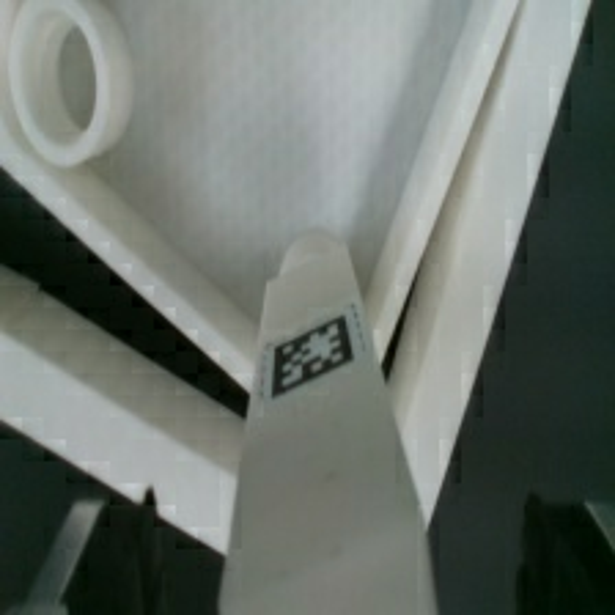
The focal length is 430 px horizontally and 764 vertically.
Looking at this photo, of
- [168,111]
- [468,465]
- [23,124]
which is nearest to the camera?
[23,124]

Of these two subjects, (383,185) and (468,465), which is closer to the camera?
(383,185)

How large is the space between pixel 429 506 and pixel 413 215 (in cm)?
6.8

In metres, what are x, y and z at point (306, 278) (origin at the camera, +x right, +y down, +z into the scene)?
(-0.002, -0.004, 0.137)

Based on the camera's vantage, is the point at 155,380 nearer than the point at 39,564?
Yes

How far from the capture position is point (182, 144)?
17.6 centimetres

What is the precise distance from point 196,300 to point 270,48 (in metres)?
0.063

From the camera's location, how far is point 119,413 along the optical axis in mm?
169

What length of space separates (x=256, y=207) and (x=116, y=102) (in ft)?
0.184

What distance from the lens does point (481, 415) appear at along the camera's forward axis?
0.663 feet

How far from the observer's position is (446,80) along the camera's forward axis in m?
0.172

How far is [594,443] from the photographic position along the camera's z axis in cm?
20.5

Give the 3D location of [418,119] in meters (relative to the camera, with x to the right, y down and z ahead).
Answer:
(0.043, -0.042, 0.176)

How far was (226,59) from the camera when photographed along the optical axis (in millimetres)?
171

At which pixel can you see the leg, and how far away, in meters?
(317, 454), 0.080 meters

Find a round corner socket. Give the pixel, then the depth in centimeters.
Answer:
(61,83), 17.1 centimeters

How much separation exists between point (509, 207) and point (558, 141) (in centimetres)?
4.3

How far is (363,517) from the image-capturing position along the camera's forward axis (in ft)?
0.219

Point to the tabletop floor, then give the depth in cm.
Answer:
[248, 166], 17.8 cm

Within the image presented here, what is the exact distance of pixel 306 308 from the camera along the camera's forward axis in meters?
0.125
